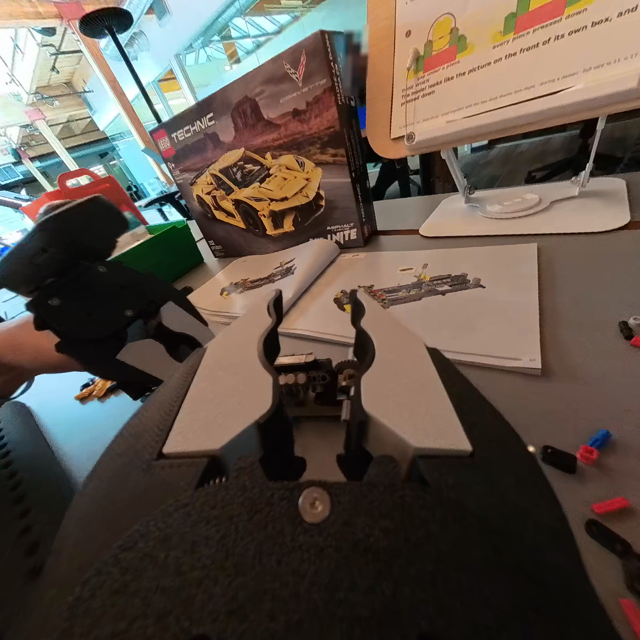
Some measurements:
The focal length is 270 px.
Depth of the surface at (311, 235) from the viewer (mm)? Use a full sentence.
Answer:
In this image, the depth of the surface at (311, 235) is roughly 477 mm.
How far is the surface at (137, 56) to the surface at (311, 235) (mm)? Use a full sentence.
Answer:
Measured in 3D, the distance from the surface at (137, 56) to the surface at (311, 235) is 7157 mm.
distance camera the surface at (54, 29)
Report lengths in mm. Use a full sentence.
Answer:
The surface at (54, 29) has a depth from the camera of 3826 mm.
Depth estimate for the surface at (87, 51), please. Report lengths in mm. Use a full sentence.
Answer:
The depth of the surface at (87, 51) is 3832 mm.
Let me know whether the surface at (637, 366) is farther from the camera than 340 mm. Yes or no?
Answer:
no
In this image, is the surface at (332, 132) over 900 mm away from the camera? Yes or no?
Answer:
no
